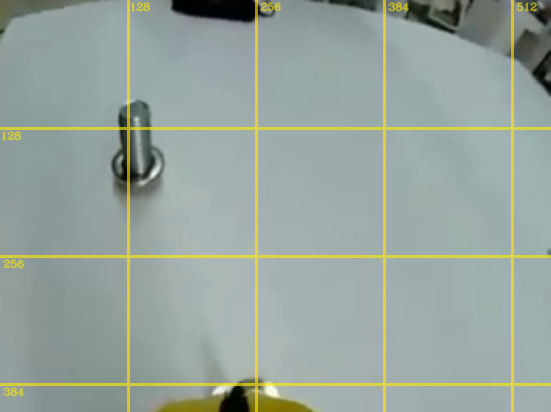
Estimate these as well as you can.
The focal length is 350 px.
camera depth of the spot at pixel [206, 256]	8.5 inches
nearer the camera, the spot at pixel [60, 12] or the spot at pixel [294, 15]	the spot at pixel [60, 12]
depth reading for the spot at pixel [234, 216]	9.3 inches
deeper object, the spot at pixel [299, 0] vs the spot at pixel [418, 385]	the spot at pixel [299, 0]
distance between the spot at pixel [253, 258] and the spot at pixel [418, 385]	5.7 inches
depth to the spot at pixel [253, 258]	8.8 inches
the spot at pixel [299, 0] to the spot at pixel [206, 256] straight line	18.4 inches
